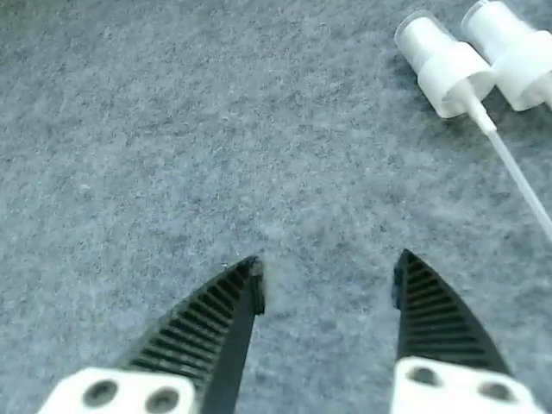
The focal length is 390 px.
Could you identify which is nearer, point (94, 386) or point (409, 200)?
point (94, 386)

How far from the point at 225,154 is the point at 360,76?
7.2cm

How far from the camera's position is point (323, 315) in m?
0.151

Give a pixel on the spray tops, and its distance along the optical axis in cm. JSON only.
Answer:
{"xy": [440, 65], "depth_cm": 14.5}

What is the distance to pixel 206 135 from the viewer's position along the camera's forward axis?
196mm

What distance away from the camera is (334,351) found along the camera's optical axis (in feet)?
0.480

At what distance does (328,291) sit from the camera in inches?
6.04

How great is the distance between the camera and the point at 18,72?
10.57 inches

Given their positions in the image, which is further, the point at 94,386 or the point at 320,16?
the point at 320,16

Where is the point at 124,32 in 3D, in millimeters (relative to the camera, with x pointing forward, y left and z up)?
(241, 93, 107)

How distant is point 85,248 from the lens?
202mm

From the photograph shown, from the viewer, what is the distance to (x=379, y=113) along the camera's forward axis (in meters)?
0.167

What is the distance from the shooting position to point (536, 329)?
127 millimetres

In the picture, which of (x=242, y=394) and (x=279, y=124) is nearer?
(x=242, y=394)

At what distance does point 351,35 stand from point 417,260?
4.53 inches

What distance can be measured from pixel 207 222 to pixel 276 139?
0.050 metres

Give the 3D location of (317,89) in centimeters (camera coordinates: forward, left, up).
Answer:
(18.1, -2.0, 5.5)
